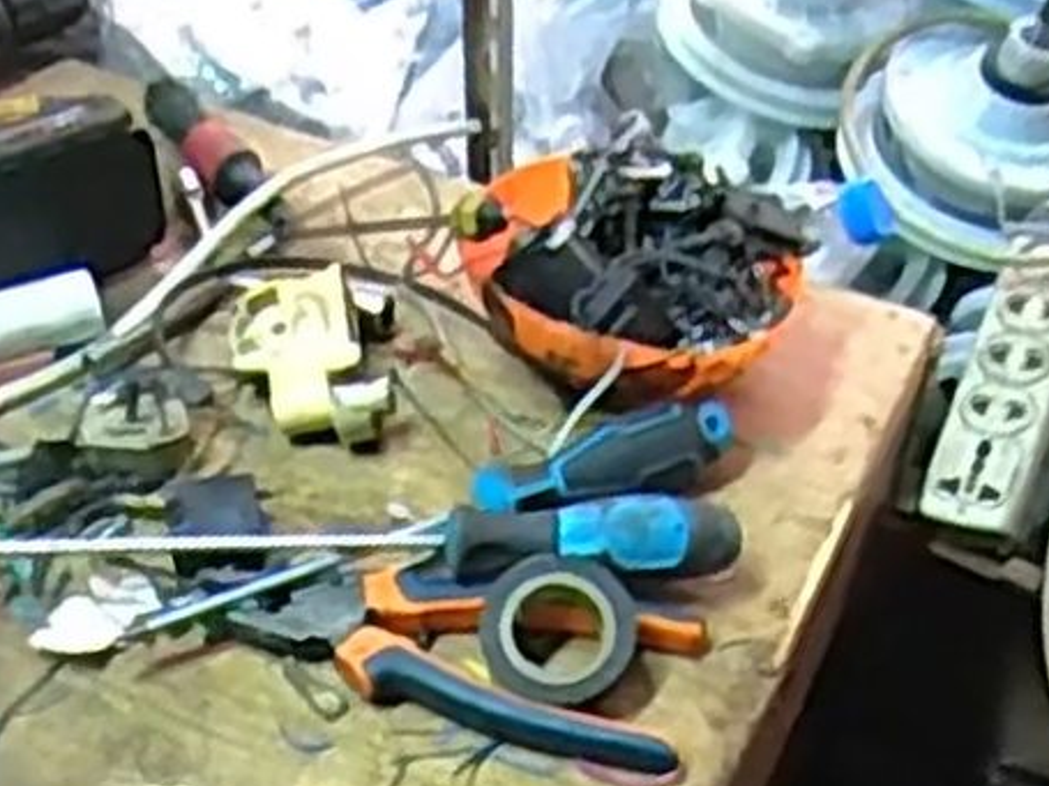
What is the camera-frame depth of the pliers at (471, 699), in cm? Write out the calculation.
Edge pixels: (294, 595), (666, 778)
Real size parallel to the image plane: about 15.5 cm
Apparent size = sqrt((666 - 294)^2 + (778 - 595)^2) = 415 px
Focal length: about 1700 px
Distance = focal length * real size / apparent size = 1700 * 15.5 / 415 = 63.5 cm
